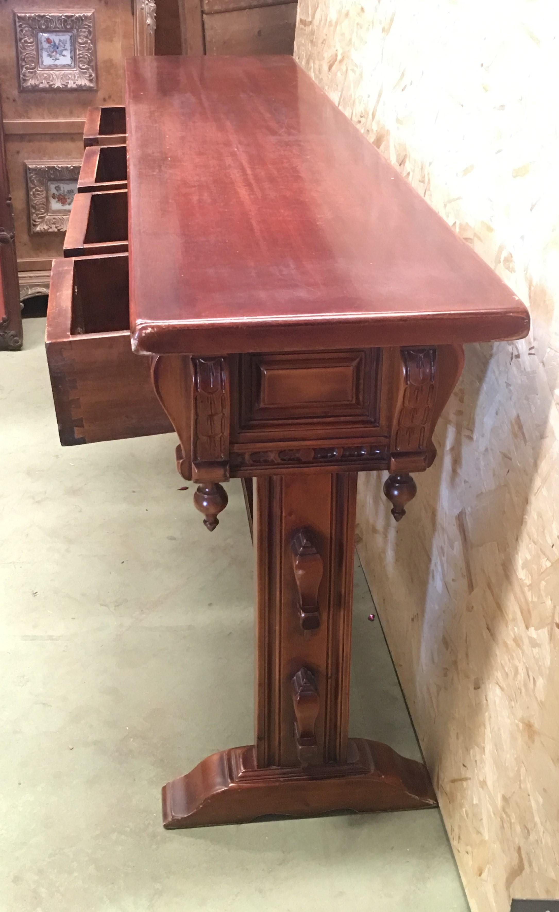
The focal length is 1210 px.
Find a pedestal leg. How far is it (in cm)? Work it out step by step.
Location: (299, 679)
Endpoints: (294, 815), (313, 476)
Apparent size = √((313 − 294)² + (815 − 476)²) = 340 px
Real size ≈ 49.5 cm
Depth = focal length × real size / apparent size = 1210 × 49.5 / 340 = 176.2 cm
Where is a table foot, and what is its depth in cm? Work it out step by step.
Location: (295, 787)
Endpoints: (161, 795), (427, 776)
Apparent size = √((427 − 161)² + (795 − 776)²) = 267 px
Real size ≈ 40.7 cm
Depth = focal length × real size / apparent size = 1210 × 40.7 / 267 = 184.4 cm
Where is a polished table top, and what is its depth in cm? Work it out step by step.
Location: (285, 223)
Endpoints: (128, 136), (520, 336)
Apparent size = √((520 − 128)² + (336 − 136)²) = 440 px
Real size ≈ 55.1 cm
Depth = focal length × real size / apparent size = 1210 × 55.1 / 440 = 151.5 cm
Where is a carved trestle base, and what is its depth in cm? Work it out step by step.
Location: (303, 565)
Endpoints: (292, 812), (314, 360)
Apparent size = √((314 − 292)² + (812 − 360)²) = 453 px
Real size ≈ 61.1 cm
Depth = focal length × real size / apparent size = 1210 × 61.1 / 453 = 163.2 cm
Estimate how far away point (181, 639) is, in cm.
221.5
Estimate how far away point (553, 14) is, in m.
1.373
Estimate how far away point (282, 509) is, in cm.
160.2
